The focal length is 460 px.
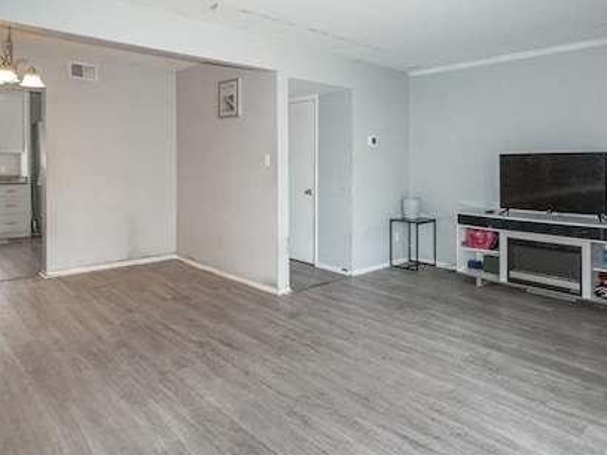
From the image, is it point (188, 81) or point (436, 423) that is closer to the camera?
point (436, 423)

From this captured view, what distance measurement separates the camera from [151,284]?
520 cm

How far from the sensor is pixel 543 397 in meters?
2.52

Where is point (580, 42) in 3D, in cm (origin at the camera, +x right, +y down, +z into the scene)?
(270, -180, 424)

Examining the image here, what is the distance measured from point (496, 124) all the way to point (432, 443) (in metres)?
3.95

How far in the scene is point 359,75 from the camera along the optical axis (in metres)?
5.29

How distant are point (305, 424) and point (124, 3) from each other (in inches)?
127

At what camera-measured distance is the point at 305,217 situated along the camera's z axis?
239 inches

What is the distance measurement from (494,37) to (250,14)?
2266 millimetres

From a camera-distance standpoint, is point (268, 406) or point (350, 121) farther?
point (350, 121)

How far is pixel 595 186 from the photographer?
407 cm

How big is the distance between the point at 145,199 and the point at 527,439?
17.6 feet

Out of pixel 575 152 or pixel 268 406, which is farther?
pixel 575 152

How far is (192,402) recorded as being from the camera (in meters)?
2.64

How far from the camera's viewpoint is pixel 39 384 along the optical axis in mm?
2907

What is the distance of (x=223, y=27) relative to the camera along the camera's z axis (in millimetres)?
4090

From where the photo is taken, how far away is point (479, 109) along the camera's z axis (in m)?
5.18

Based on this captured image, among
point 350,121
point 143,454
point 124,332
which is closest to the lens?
point 143,454

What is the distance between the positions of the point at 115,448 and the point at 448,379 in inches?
72.3

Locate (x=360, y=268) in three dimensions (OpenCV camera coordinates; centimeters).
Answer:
(70, 49, 553)

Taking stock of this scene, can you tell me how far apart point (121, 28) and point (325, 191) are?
2.93 m

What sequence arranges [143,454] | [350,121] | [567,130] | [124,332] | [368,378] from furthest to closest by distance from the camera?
[350,121], [567,130], [124,332], [368,378], [143,454]

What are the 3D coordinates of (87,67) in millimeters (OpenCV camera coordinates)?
(-2507, -1875, 5616)
